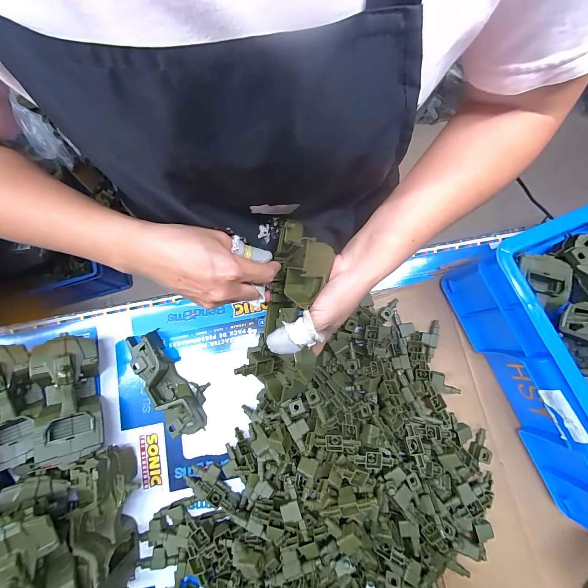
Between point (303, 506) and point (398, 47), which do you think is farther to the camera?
point (303, 506)

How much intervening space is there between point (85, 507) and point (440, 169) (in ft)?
1.84

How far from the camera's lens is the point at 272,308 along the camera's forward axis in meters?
0.30

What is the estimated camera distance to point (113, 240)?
21.4cm

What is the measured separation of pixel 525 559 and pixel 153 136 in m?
0.66

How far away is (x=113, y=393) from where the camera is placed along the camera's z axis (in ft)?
1.50

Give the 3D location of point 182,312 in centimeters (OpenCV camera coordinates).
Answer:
(-19.3, 3.2, 47.9)

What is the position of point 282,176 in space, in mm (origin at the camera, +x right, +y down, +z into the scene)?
(-7, -78, 184)

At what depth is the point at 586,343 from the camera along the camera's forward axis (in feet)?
1.28

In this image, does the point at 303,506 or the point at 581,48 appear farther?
the point at 303,506

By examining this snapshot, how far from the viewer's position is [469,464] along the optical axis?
1.312ft

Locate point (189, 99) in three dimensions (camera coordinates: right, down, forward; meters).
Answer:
(-0.049, -0.092, 0.130)

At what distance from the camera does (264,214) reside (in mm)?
251

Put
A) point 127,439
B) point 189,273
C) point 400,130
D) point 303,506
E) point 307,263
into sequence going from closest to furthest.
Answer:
point 400,130, point 189,273, point 307,263, point 303,506, point 127,439

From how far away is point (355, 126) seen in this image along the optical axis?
155 millimetres

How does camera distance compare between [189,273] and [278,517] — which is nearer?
[189,273]

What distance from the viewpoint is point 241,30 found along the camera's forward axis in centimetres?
12.6

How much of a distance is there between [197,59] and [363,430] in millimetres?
407

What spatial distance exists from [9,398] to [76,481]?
160 millimetres

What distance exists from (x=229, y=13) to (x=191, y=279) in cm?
16.2

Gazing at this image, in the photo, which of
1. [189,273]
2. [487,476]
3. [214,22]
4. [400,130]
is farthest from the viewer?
[487,476]

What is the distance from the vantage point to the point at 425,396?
42.4 centimetres

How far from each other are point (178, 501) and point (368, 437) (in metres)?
0.31
